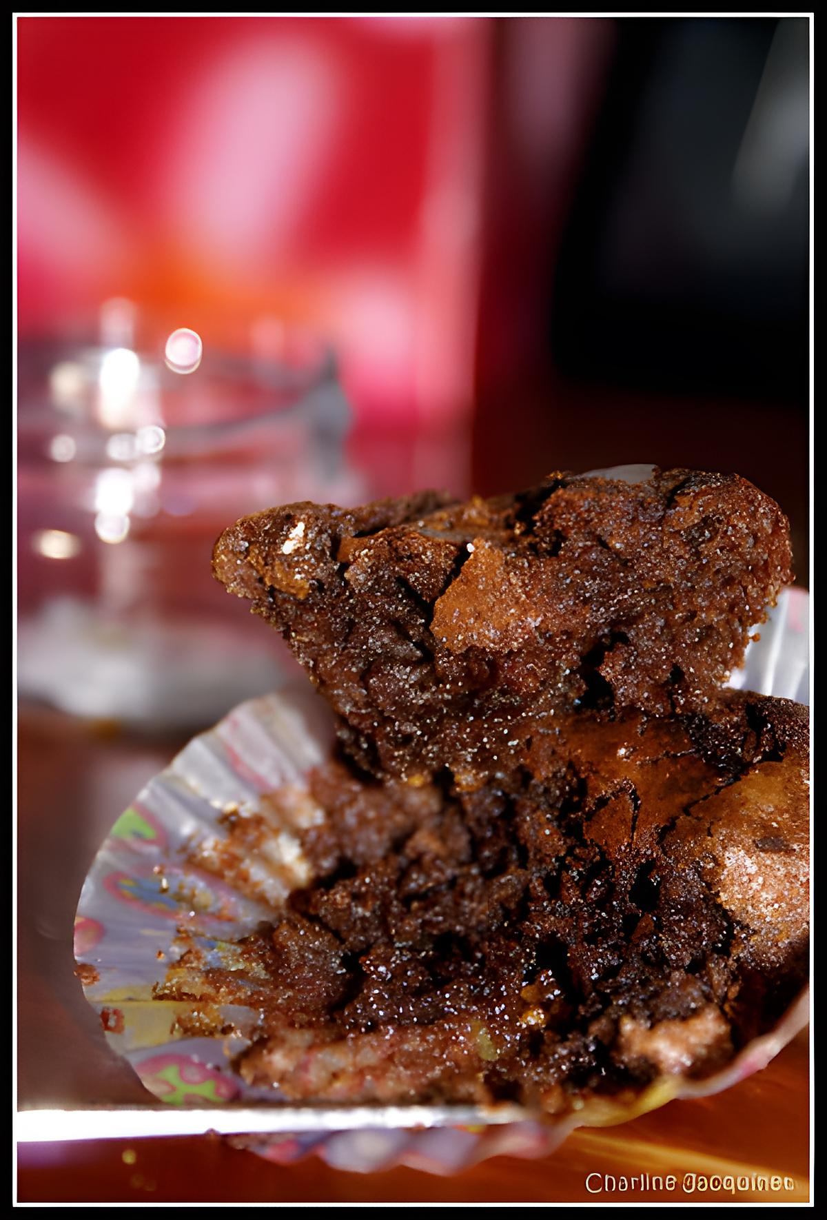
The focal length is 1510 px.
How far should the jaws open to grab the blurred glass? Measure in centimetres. 7.5 centimetres
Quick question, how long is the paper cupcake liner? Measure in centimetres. 7.7 centimetres
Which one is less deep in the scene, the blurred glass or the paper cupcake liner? the paper cupcake liner
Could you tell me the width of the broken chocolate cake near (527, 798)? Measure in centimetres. 6.2 centimetres
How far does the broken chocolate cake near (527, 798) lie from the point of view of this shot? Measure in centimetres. 15.9 centimetres
